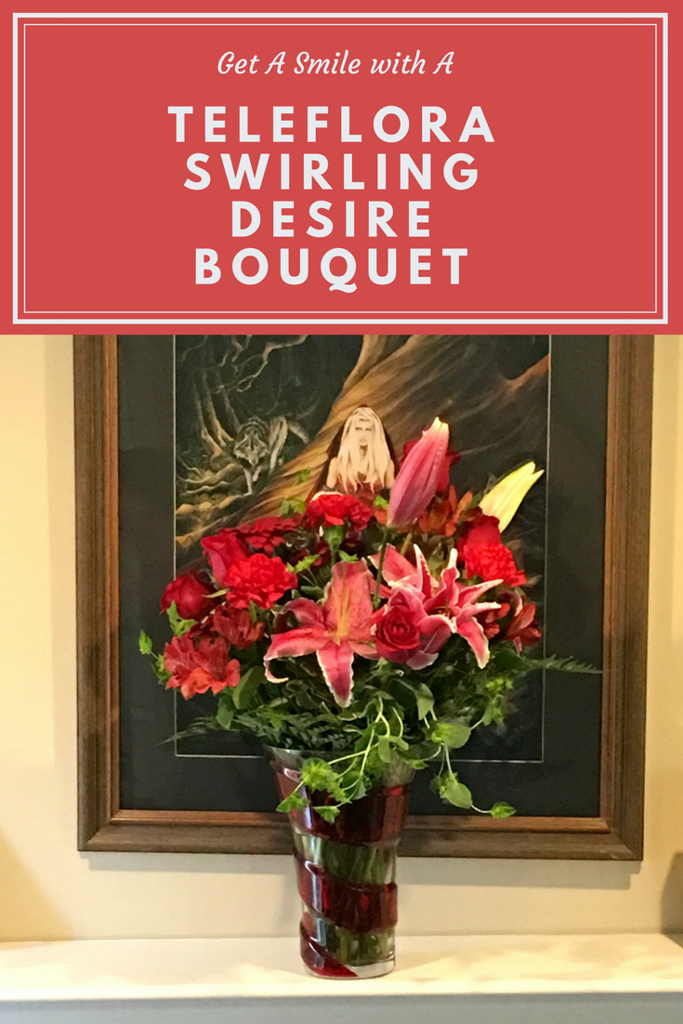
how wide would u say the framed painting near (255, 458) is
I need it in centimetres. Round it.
58 cm

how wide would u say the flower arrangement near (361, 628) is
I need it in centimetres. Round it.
33 cm

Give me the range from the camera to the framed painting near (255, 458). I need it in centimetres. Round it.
153 cm

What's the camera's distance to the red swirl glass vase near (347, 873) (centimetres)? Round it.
138 cm

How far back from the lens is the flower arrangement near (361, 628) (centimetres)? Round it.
132 cm

